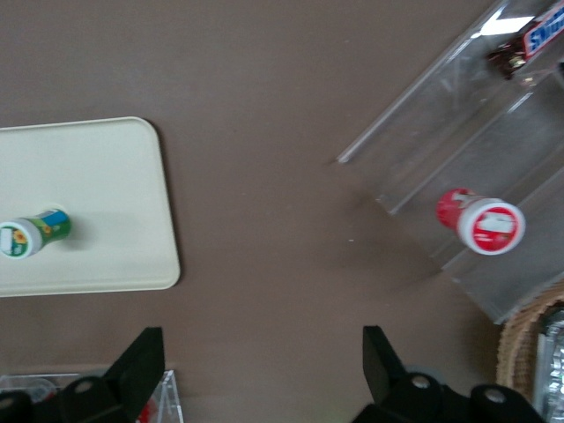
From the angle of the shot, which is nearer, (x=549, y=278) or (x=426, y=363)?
(x=549, y=278)

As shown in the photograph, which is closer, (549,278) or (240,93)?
(549,278)

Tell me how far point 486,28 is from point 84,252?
0.66m

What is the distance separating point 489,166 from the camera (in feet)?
1.43

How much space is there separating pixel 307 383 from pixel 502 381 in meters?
0.30

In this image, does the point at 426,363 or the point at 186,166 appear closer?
the point at 186,166

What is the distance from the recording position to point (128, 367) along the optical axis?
10.8 centimetres

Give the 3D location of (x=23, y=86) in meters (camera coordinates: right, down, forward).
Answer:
(-0.377, -0.180, 0.483)

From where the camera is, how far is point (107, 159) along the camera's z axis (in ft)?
1.65

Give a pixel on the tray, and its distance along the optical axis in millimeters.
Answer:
[106,203], 518 millimeters

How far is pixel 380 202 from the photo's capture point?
0.49 m

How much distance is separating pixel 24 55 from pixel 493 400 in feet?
2.07

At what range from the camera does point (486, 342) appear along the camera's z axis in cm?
54.3

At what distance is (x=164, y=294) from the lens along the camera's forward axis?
0.55 metres

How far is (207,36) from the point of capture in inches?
17.84

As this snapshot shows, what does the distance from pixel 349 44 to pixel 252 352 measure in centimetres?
49.5

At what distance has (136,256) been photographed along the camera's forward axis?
1.763ft

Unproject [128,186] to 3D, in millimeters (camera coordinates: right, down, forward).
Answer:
(-238, -39, 509)
